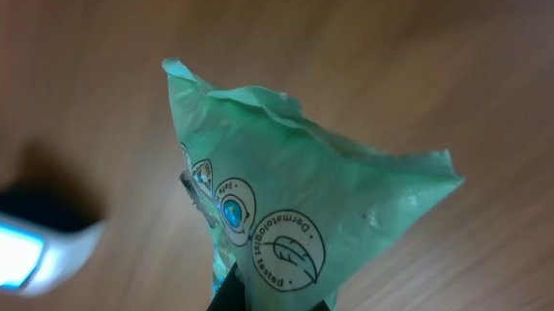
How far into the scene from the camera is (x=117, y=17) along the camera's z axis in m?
0.272

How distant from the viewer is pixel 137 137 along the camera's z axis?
315 millimetres

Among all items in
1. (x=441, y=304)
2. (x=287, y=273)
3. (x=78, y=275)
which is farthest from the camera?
(x=78, y=275)

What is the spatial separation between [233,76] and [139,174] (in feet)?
0.505

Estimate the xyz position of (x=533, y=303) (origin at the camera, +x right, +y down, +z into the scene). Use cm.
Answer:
(23.4, 13.5, 28.5)

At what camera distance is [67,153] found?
1.129 ft

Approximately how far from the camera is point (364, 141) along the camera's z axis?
264 millimetres

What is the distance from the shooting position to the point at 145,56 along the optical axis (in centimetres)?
28.0

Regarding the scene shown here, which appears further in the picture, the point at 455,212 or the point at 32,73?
the point at 32,73

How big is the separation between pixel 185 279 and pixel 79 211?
0.153 metres

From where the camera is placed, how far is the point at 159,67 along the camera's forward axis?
280 mm

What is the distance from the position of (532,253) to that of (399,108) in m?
0.173

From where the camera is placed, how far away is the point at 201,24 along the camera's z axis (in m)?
0.258

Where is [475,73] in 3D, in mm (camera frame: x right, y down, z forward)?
(143, -59, 227)

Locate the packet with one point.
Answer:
(303, 181)

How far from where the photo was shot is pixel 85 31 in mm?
283

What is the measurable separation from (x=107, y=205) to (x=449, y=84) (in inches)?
14.42

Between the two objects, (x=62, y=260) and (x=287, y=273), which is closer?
(x=287, y=273)
